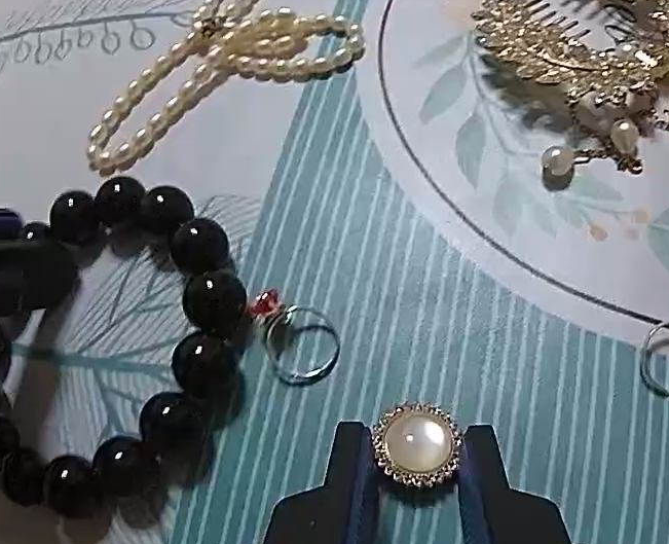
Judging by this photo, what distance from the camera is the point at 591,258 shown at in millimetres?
140

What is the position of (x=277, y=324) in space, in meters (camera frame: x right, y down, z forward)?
(-0.013, 0.012, 0.149)

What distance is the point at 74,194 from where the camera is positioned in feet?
0.546

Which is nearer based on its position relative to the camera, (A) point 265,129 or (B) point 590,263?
(B) point 590,263

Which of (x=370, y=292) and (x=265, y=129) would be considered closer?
(x=370, y=292)

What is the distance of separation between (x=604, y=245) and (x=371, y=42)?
0.311 ft

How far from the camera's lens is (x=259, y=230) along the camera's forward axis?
0.163 meters

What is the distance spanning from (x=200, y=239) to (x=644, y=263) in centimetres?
10.7

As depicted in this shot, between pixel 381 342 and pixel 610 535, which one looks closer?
pixel 610 535

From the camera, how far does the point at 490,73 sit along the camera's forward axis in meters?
0.171

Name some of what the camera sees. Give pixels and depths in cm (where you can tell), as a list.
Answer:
- round pearl brooch (417,446): 12.6 cm
- pearl necklace (220,61)
- gold hair comb (590,45): 16.9 cm

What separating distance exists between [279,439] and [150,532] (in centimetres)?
3.8

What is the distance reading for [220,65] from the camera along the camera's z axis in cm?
19.1

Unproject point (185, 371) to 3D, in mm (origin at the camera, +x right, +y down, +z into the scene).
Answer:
(-33, 22, 137)

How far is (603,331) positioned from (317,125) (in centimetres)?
9.5

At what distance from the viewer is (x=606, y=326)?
0.132 meters

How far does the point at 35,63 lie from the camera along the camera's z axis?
223mm

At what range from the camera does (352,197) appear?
161 millimetres
